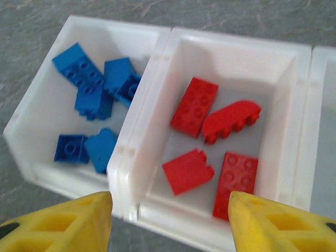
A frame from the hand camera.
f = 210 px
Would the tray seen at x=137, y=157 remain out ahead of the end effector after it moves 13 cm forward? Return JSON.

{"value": false}

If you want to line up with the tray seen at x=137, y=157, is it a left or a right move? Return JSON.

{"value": "left"}

